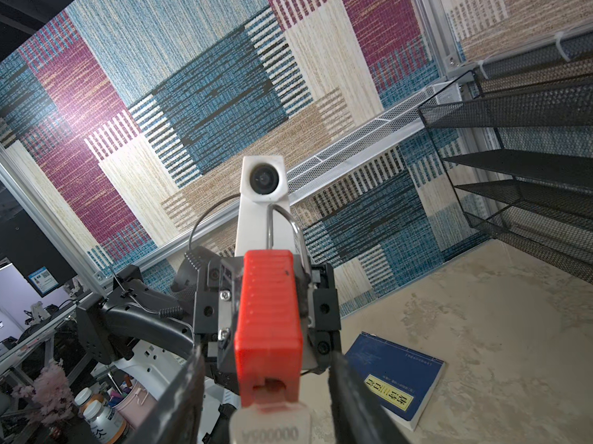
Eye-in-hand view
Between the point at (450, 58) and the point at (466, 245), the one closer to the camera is the point at (450, 58).
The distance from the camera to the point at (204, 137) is 627 mm.
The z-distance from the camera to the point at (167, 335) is 316 mm.
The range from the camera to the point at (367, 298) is 806 mm.
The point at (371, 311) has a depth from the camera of 709 mm.
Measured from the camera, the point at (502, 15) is 497 mm away.
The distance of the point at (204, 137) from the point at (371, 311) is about 592 mm.
